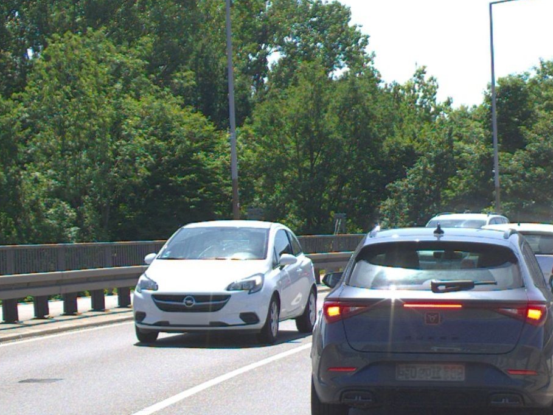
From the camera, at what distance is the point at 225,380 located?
63.3ft

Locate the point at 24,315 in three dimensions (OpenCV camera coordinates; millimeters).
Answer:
(-3414, 1457, 28315)

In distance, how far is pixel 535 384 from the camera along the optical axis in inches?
522

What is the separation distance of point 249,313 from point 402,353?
11.7 metres

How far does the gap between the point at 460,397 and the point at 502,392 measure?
27 cm

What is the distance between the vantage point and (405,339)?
13.2m

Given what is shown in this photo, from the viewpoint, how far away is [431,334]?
13186mm

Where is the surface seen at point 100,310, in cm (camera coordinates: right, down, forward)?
(-269, 157, 3188)

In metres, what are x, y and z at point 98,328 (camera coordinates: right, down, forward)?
(-2.39, 1.61, 28.03)

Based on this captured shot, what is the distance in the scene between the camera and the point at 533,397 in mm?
13108

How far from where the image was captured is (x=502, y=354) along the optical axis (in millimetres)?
13127

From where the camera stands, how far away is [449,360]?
42.7ft

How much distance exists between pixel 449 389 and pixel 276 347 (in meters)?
11.2

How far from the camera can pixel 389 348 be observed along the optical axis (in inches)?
519

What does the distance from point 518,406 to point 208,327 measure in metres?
12.0

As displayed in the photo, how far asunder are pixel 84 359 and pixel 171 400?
4.84 meters

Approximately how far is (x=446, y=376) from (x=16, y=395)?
5.62m

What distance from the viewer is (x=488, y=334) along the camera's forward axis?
518 inches
